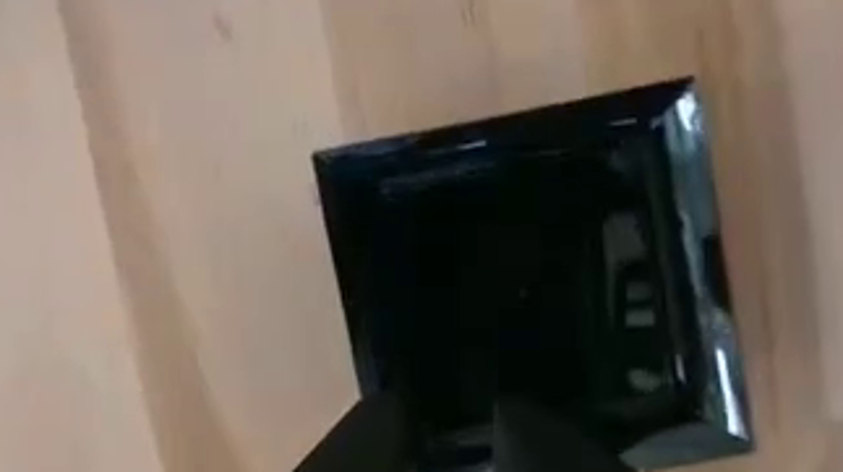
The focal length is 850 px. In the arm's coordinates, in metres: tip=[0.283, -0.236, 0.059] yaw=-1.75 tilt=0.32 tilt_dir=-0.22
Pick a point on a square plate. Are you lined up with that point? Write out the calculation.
Square plate: pixel (544, 295)
Going straight down, the gripper lands at: (437, 389)
Error right in the picture ≈ 0.017 m
Error up in the picture ≈ 0.016 m
Picture right, in the arm's axes = (cos(yaw), sin(yaw)) = (cos(-1.75), sin(-1.75)) = (-0.178, -0.984)
Picture up, in the arm's axes = (-sin(yaw), cos(yaw)) = (0.984, -0.178)
Move = error right × picture right + error up × picture up = 0.017 × (-0.178, -0.984) + 0.016 × (0.984, -0.178) = (0.013, -0.020) m
New position = tip + move = (0.283, -0.236) + (0.013, -0.020) = (0.296, -0.256) m
Distance to move = √(0.013² + (-0.020)²) = 0.024 m
Lined up (within 0.02 m)? 0.024 ≥ 0.02, so no
